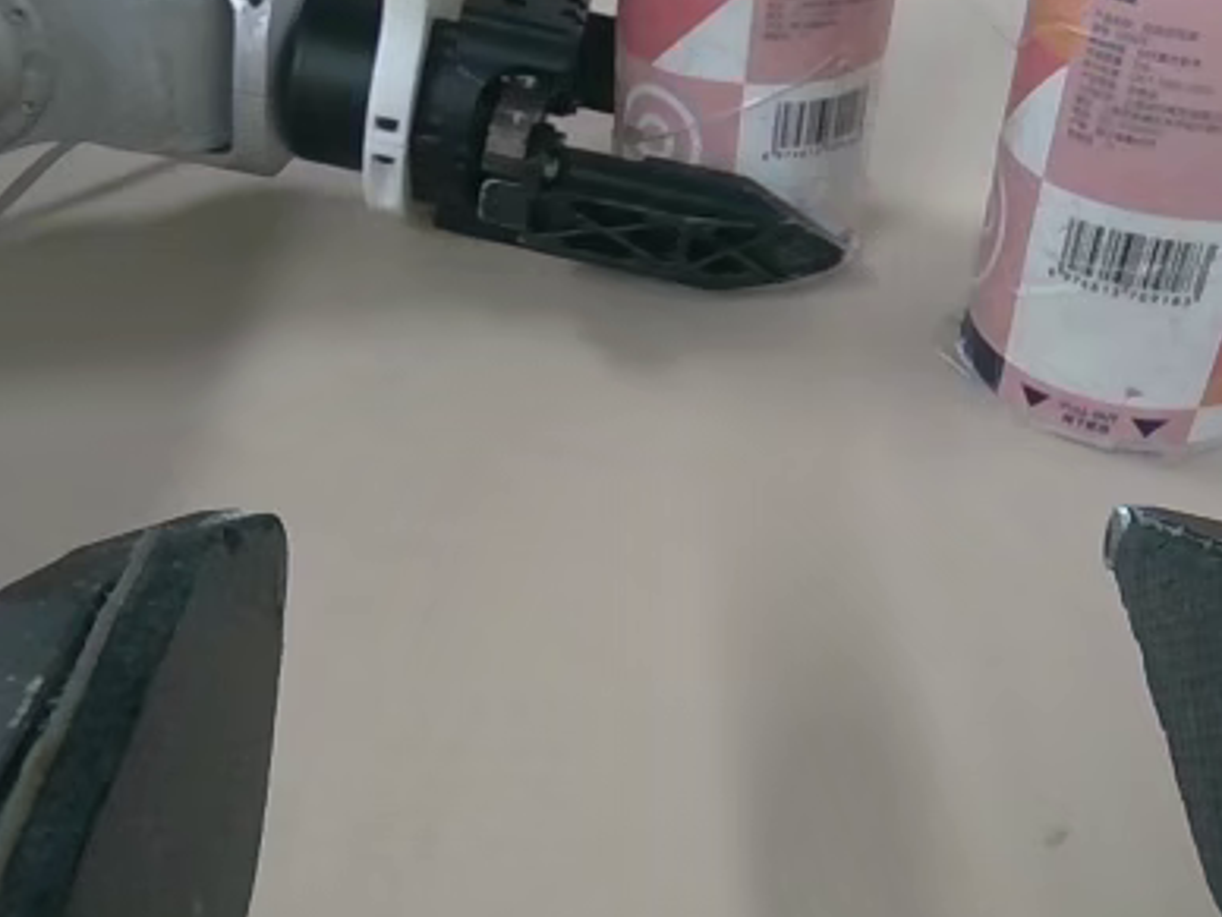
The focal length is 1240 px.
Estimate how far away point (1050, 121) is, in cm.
22.6
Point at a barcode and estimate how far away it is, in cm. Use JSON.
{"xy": [1154, 269], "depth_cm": 22.6}
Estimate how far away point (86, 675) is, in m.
0.07
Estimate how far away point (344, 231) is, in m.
0.31
